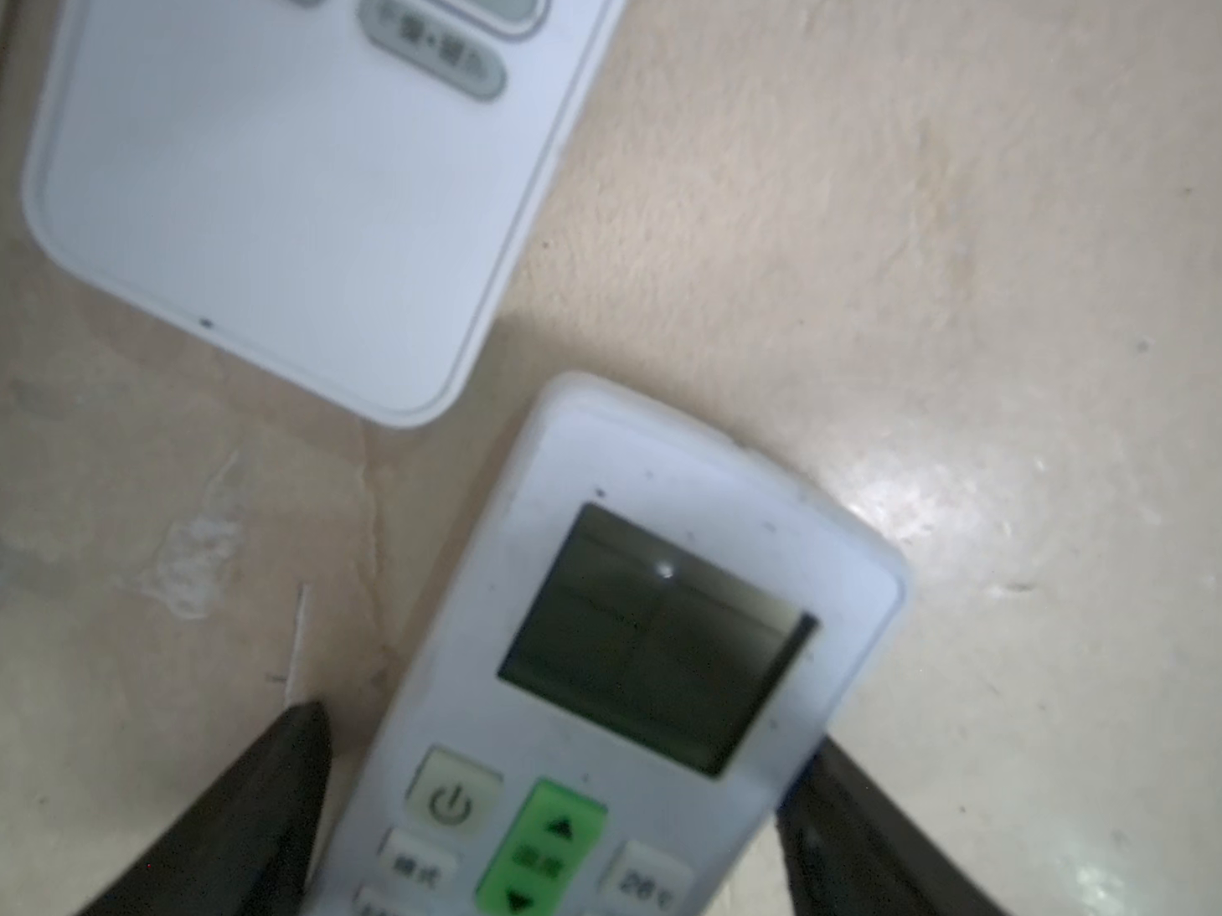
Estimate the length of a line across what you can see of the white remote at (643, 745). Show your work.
True size ≈ 5.3 cm
Edge pixels: (425, 640), (774, 808)
Size in pixels = √((774 - 425)² + (808 - 640)²) = 387 px
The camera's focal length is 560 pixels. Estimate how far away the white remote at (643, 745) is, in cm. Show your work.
Depth = focal length × true size / size in pixels = 560 × 5.3 / 387 = 7.7 cm
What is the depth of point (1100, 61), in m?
0.074
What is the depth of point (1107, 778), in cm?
9.8
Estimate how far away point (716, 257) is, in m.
0.079
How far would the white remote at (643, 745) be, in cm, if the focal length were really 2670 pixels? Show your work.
Depth = focal length × true size / size in pixels = 2670 × 5.3 / 387 = 36.6 cm
